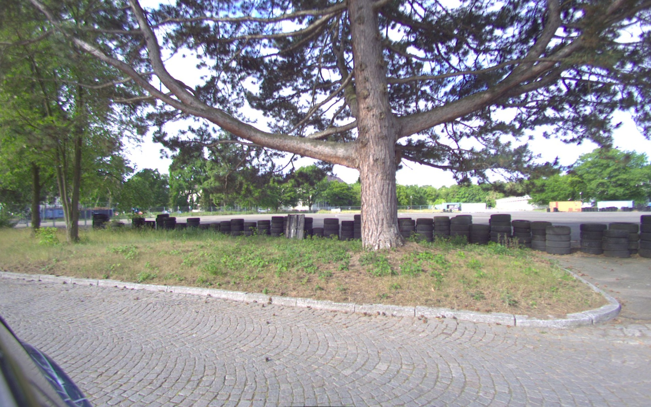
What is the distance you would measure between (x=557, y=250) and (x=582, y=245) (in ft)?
9.67

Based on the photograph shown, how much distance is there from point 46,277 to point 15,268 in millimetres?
1715

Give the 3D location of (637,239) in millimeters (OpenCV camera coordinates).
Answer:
(8853, 1000, 9443)

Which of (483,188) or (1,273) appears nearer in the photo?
(1,273)

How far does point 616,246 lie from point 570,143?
12.9 ft

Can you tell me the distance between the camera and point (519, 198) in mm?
13032

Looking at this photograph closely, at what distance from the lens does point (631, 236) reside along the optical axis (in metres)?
9.13

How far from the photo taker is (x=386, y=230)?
7.64 meters

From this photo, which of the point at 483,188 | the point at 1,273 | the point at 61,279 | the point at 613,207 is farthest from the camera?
the point at 613,207

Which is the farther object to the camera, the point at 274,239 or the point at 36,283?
the point at 274,239

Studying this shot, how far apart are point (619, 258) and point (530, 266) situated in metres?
4.56

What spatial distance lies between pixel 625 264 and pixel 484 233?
4.19 metres

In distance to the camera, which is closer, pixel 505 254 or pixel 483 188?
pixel 505 254

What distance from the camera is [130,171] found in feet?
55.8

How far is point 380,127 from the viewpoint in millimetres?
7701

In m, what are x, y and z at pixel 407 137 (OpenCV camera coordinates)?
(2.21, -1.61, 8.57)

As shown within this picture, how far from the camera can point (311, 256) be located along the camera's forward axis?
28.0ft

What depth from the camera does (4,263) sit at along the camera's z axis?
8997 millimetres

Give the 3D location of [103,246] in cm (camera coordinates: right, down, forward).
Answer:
(-746, 148, 1162)

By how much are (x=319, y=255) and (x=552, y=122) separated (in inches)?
366

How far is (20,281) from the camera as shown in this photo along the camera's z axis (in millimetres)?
8049

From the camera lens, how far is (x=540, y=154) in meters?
8.17

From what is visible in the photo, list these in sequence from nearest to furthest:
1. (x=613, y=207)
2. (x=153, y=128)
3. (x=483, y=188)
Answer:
1. (x=153, y=128)
2. (x=483, y=188)
3. (x=613, y=207)
